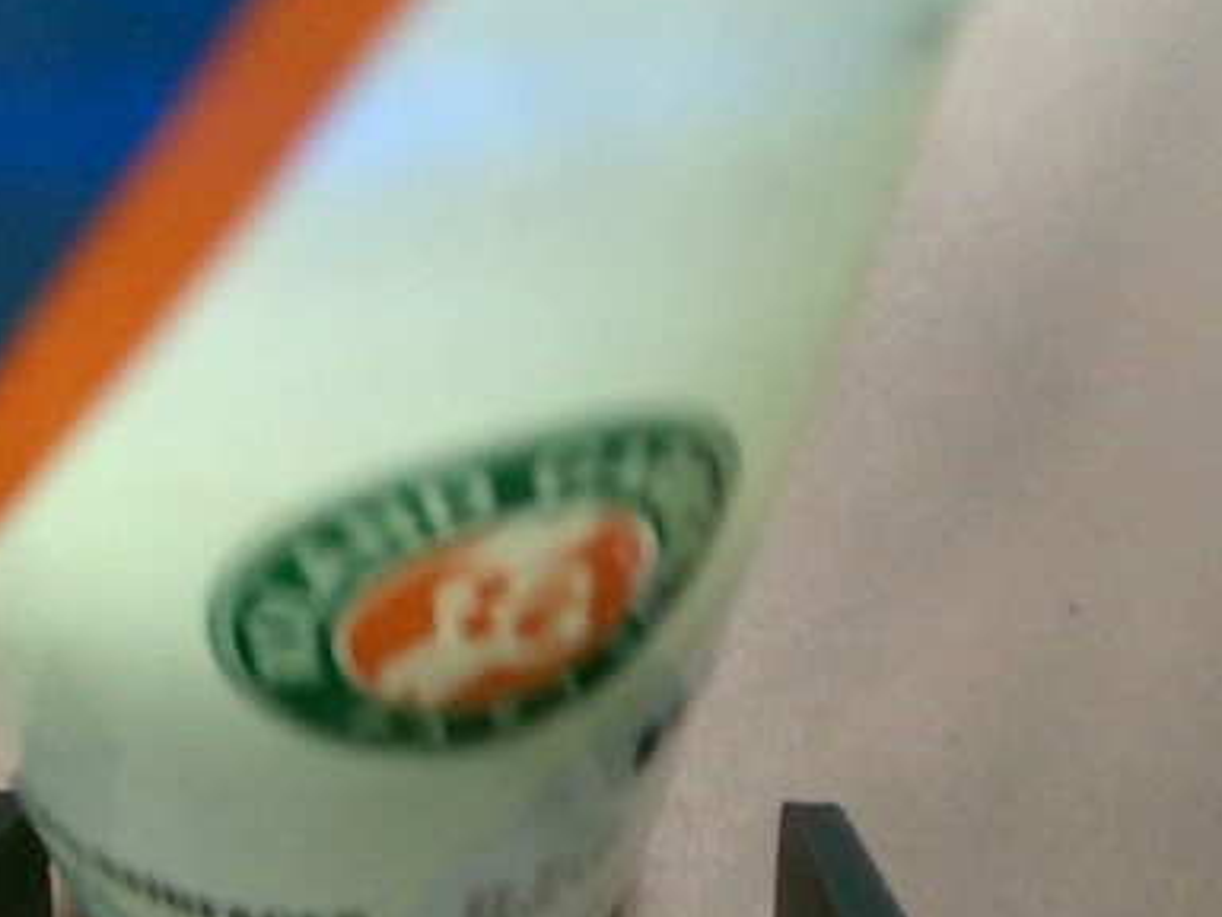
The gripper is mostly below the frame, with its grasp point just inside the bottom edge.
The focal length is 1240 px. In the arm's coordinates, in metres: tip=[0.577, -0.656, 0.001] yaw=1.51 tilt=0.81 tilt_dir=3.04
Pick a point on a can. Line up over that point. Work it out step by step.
Can: at (418, 269)
Spot straight below the gripper: (416, 875)
Error right in the picture ≈ 0.004 m
Error up in the picture ≈ -0.015 m (as if seen from straight overhead; perspective puts the point's pixel above the landing spot)
Picture right, in the arm's axes = (cos(yaw), sin(yaw)) = (cos(1.51), sin(1.51)) = (0.061, 0.998)
Picture up, in the arm's axes = (-sin(yaw), cos(yaw)) = (-0.998, 0.061)
Move = error right × picture right + error up × picture up = 0.004 × (0.061, 0.998) + (-0.015) × (-0.998, 0.061) = (0.015, 0.003) m
Target = tip + move = (0.577, -0.656) + (0.015, 0.003) = (0.592, -0.653) m
Length of the move = √(0.015² + 0.003²) = 0.015 m
Already lined up (within 0.02 m)? 0.015 < 0.02, so yes
